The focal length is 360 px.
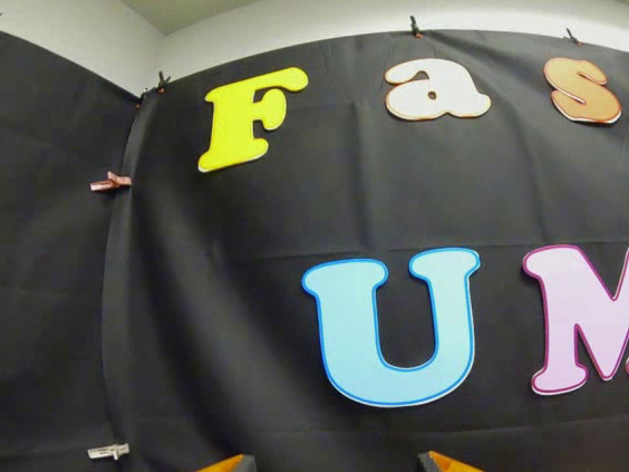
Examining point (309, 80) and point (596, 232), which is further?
point (309, 80)

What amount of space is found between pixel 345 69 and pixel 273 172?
15.26 inches

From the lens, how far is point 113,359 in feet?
2.162

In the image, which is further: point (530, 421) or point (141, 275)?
point (141, 275)

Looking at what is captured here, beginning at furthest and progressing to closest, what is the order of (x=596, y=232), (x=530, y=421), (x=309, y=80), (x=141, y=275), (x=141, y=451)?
1. (x=309, y=80)
2. (x=141, y=275)
3. (x=141, y=451)
4. (x=596, y=232)
5. (x=530, y=421)

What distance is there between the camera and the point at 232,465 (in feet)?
0.394

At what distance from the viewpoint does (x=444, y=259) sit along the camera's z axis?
595 millimetres

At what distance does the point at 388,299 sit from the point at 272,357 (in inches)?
9.76

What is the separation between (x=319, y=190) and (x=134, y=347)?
558 millimetres

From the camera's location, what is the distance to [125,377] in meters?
0.646

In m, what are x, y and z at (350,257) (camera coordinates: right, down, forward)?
(0.066, 0.043, 0.651)

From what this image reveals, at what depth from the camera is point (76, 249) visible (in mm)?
692

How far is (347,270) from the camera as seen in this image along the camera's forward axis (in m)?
0.642

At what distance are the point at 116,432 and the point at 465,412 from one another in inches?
28.49

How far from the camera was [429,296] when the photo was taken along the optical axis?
57.9 cm

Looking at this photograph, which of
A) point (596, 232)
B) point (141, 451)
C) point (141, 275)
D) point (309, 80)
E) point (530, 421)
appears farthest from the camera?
point (309, 80)

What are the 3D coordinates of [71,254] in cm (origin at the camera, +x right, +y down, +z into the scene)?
(-55.0, 1.8, 67.5)

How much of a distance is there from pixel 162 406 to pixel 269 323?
323 millimetres

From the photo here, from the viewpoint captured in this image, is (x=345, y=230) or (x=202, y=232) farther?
(x=202, y=232)

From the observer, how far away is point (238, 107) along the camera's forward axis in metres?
0.889

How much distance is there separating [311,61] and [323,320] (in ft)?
2.599

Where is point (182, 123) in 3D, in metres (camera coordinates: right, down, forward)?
(-0.383, -0.391, 0.956)

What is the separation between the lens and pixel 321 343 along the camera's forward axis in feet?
1.988
